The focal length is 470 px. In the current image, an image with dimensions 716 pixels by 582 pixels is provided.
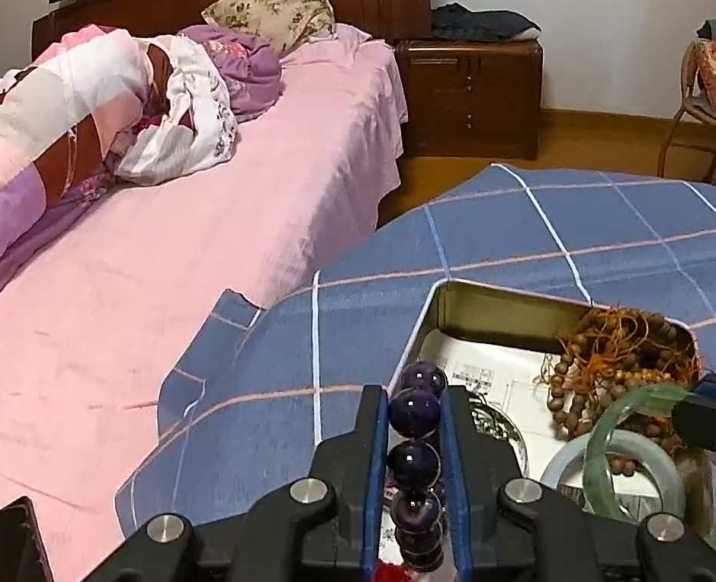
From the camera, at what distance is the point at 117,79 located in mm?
771

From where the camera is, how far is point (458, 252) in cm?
32.9

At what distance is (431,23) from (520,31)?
0.343 metres

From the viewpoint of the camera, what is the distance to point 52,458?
0.392m

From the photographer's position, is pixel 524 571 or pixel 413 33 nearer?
pixel 524 571

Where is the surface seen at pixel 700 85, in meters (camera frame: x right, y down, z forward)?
(1.044, -0.641, 1.067)

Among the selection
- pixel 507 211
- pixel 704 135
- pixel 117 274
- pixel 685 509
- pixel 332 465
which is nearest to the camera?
pixel 332 465

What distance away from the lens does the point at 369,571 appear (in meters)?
0.067

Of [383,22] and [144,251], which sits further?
[383,22]

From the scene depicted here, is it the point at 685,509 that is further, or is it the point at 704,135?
the point at 704,135

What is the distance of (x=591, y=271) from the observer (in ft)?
0.989

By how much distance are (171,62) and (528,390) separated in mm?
1053

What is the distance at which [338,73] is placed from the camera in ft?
4.261

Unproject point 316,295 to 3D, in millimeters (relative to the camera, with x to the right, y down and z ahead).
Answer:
(-28, 3, 311)

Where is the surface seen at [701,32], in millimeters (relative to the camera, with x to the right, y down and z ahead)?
(1135, -881, 1087)

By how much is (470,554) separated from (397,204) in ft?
4.881

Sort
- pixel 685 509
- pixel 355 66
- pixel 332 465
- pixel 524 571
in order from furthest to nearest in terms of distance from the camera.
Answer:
1. pixel 355 66
2. pixel 685 509
3. pixel 332 465
4. pixel 524 571

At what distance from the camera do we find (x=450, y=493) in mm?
82

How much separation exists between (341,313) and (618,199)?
26.6cm

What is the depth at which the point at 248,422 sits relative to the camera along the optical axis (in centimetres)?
24.0

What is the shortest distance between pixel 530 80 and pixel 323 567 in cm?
172.0

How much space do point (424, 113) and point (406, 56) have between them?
224 millimetres

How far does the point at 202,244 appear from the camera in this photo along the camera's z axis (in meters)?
0.657
